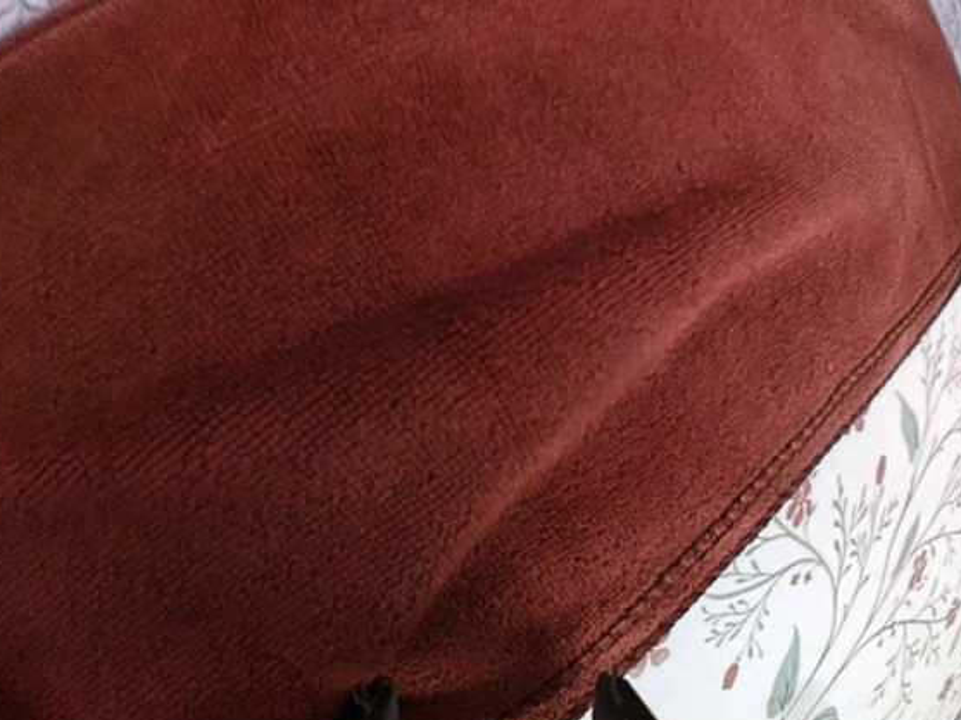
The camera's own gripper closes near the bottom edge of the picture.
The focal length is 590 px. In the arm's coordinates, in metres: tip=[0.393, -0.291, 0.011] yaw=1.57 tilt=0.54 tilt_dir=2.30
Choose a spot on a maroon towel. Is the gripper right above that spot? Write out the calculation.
Maroon towel: pixel (401, 337)
Where the gripper would land: (490, 697)
Gap right in the image ≈ -0.015 m
Gap up in the image ≈ 0.063 m
Image right, in the arm's axes = (cos(yaw), sin(yaw)) = (cos(1.57), sin(1.57)) = (0.001, 1.000)
Image up, in the arm's axes = (-sin(yaw), cos(yaw)) = (-1.000, 0.001)
Move = gap right × image right + gap up × image up = -0.015 × (0.001, 1.000) + 0.063 × (-1.000, 0.001) = (-0.063, -0.015) m
Goal = tip + move = (0.393, -0.291) + (-0.063, -0.015) = (0.330, -0.306) m
Length of the move = √((-0.063)² + (-0.015)²) = 0.065 m
Lined up (within 0.02 m)? 0.065 ≥ 0.02, so no
